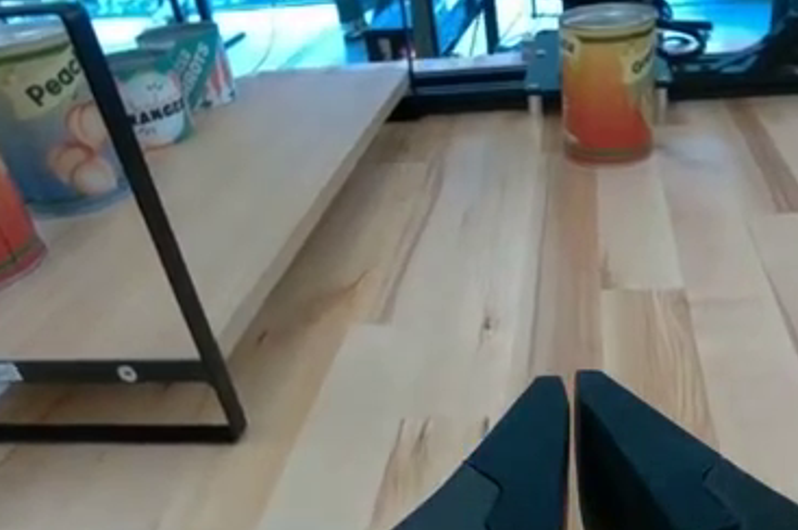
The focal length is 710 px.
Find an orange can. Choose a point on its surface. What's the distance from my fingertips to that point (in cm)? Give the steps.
Where the fingertips would meet: pixel (565, 404), depth ~ 11.0 cm
Orange can: pixel (607, 31), depth ~ 46.4 cm
Ahead = object depth - fingertip depth = 46.4 - 11.0 = 35.4 cm
Right of the fingertips ~ 6.1 cm
Down from the fingertips ~ -18.4 cm
Straight-line distance = sqrt(ahead**2 + right**2 + down**2) = sqrt(35.4**2 + 6.1**2 + (-18.4)**2) = 40.4 cm
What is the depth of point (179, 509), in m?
0.277
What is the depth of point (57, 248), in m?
0.376
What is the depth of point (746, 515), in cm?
6.2
